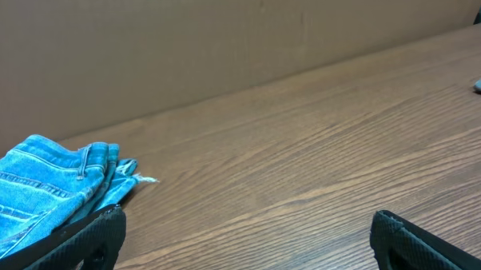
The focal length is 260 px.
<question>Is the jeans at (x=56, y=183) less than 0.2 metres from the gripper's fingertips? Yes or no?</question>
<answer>No</answer>
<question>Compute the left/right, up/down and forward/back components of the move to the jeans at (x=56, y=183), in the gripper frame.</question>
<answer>0.261 metres to the left / 0.147 metres down / 0.207 metres forward</answer>
